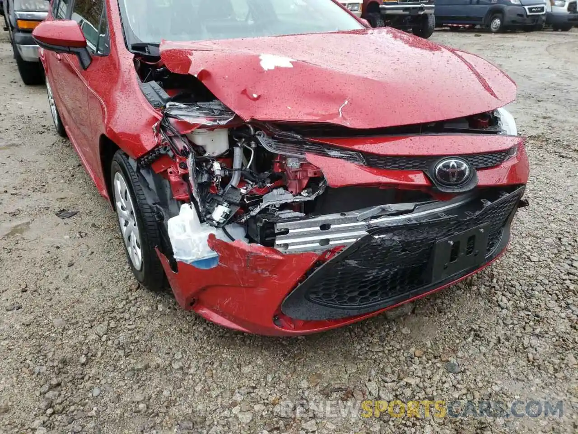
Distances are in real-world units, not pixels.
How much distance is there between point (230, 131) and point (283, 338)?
947 millimetres

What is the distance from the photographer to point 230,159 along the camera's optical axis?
1.95 m

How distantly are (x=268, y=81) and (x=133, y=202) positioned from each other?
2.73 ft

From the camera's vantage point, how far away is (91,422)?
1772 millimetres

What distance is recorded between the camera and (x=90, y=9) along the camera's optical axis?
3.02 meters

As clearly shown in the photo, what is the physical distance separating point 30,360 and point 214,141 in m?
1.23

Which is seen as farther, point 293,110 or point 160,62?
point 160,62

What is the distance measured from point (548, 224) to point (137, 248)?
2.54m

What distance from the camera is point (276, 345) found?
2.12 meters

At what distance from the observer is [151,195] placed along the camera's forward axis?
2.06 meters

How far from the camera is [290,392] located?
74.8 inches

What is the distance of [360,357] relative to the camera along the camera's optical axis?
2.06m

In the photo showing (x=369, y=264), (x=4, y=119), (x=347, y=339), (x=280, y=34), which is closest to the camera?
(x=369, y=264)

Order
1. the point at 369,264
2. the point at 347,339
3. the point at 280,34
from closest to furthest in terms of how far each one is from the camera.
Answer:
the point at 369,264
the point at 347,339
the point at 280,34

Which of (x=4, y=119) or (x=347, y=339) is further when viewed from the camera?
(x=4, y=119)

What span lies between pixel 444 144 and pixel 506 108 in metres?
4.24

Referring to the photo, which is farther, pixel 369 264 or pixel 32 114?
pixel 32 114

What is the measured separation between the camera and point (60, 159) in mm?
4211

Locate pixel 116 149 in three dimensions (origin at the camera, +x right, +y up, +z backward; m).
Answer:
(-0.86, 0.34, -2.38)

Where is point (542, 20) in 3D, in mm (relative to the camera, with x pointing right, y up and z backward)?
(6607, 5113, -12375)

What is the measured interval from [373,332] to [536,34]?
520 inches

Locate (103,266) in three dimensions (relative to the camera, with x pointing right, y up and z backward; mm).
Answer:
(-1050, -279, -2684)

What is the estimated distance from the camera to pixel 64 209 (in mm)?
3332
